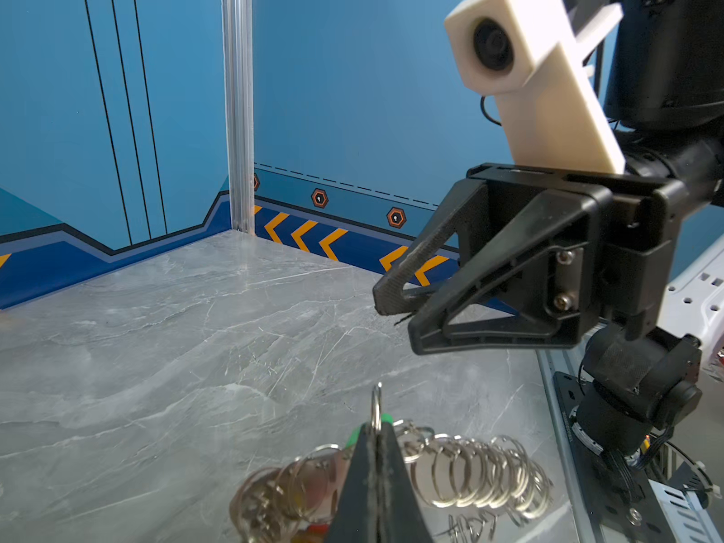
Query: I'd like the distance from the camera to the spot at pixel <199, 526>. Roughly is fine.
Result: 25 centimeters.
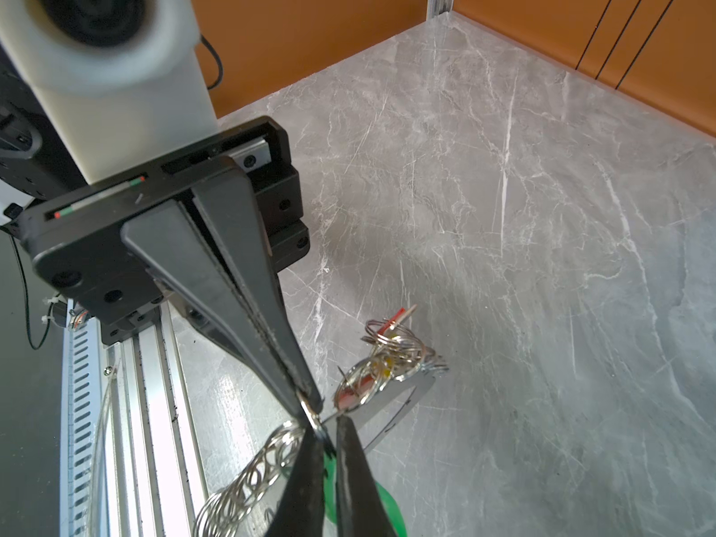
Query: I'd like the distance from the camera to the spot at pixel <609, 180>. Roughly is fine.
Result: 41 centimeters.
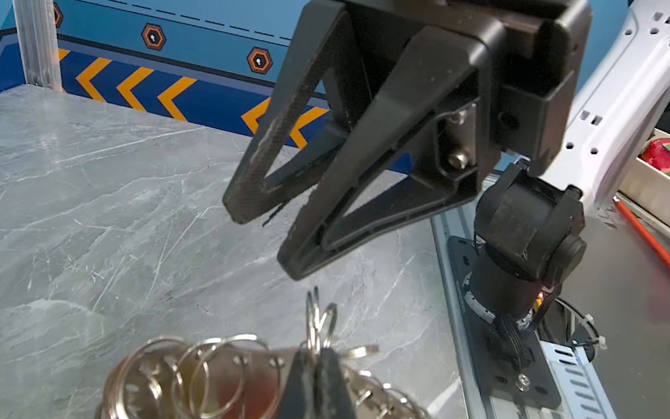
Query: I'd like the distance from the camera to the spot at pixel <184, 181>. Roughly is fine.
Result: 52 centimeters.
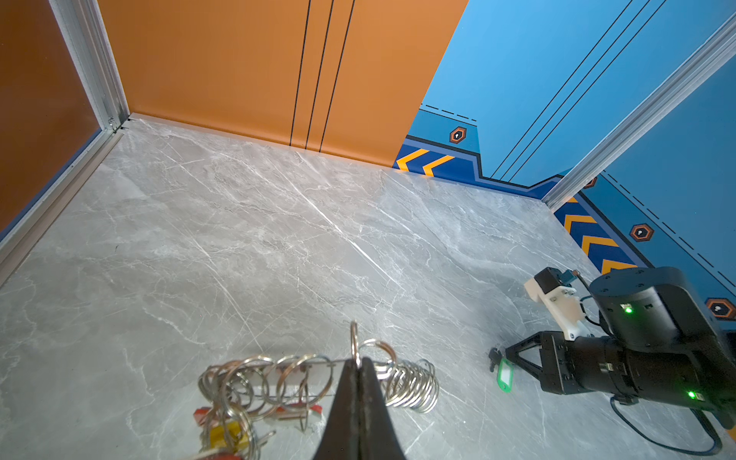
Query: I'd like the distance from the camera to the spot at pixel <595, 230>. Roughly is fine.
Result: 76 centimeters.
